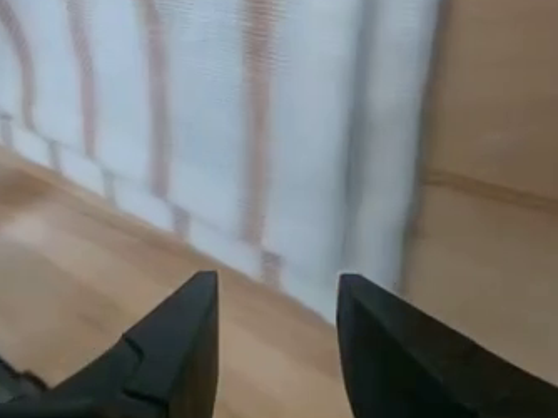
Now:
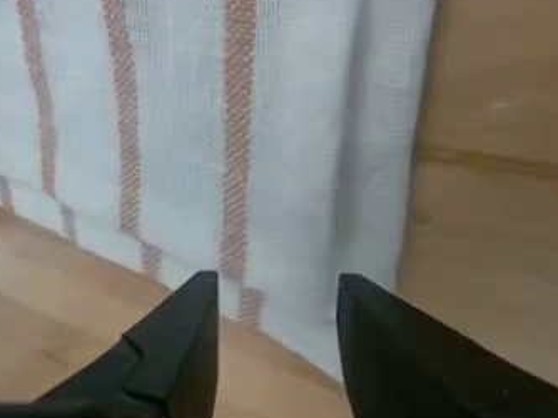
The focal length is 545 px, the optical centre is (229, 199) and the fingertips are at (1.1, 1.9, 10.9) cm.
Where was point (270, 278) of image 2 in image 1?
[287, 243]
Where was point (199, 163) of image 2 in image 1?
[223, 130]
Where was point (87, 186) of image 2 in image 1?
[123, 150]
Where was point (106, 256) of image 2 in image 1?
[141, 216]
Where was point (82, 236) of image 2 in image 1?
[120, 197]
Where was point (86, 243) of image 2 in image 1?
[123, 203]
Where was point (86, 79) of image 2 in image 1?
[120, 49]
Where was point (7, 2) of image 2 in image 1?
out of view
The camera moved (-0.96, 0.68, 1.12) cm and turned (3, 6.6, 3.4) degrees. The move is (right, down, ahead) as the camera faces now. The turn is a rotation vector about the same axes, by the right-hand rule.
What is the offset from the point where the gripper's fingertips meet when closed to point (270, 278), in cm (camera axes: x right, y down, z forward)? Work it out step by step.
In image 1: (287, 243)
Lens distortion: small
Corrected for the turn = (287, 243) rotated by (-3, -6.6, -3.4) degrees = (228, 270)
Shift in x = 228 - 270 = -42 px
Pixels from centre = 228 - 229 = -1 px
Depth = (focal length * move right - pixels from centre * move ahead) / shift = (545 * (-0.96) - (-1) * 1.12) / (-42) = (-523.2 - (-1.12)) / (-42) = -522.08 / (-42) = 12.4 cm
Right of the camera = (x - centre x) * depth / focal length = (270 - 229) * 12.4 / 545 = 0.9 cm
Down from the camera = (y - centre y) * depth / focal length = (278 - 199) * 12.4 / 545 = 1.8 cm
Offset = (right, down, depth) - fingertips = (0.9, 1.8, 12.4) - (1.1, 1.9, 10.9) = (-0.2, -0.1, 1.5) cm
If I closed now, would that point be between the fingertips? maybe
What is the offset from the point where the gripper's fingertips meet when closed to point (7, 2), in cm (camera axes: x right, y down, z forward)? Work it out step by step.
In image 1: out of view, so can't triangulate
Depth by eye ≈ 14.3 cm
Right of the camera = (x - centre x) * depth / focal length = (7 - 229) * 14.3 / 545 = -5.8 cm
Down from the camera = (y - centre y) * depth / focal length = (2 - 199) * 14.3 / 545 = -5.2 cm
Offset = (right, down, depth) - fingertips = (-5.8, -5.2, 14.3) - (1.1, 1.9, 10.9) = (-6.9, -7.1, 3.4) cm
If I closed now, would that point be between the fingertips? no
